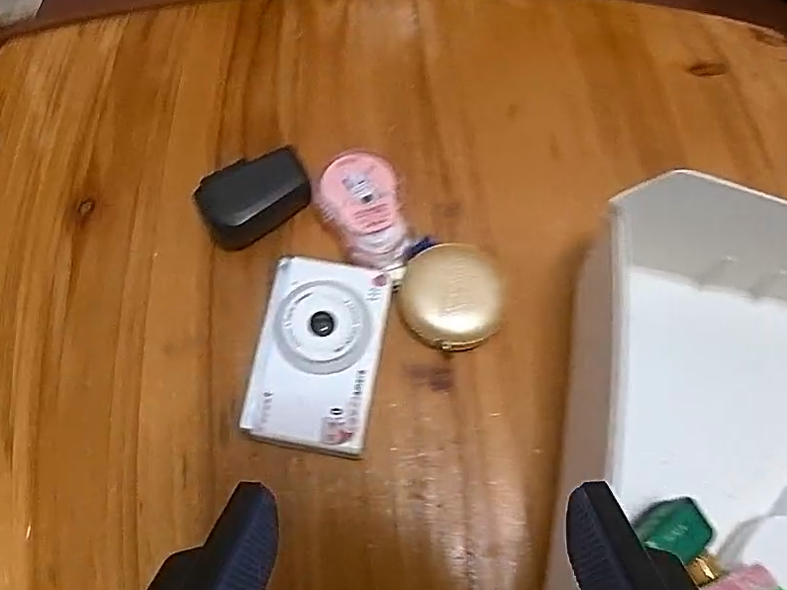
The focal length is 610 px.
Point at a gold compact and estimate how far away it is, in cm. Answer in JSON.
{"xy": [450, 292], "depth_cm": 29.4}
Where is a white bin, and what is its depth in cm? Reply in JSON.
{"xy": [758, 342], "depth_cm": 31.5}
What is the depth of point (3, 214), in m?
0.311
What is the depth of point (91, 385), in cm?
28.3
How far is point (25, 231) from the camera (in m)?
0.308
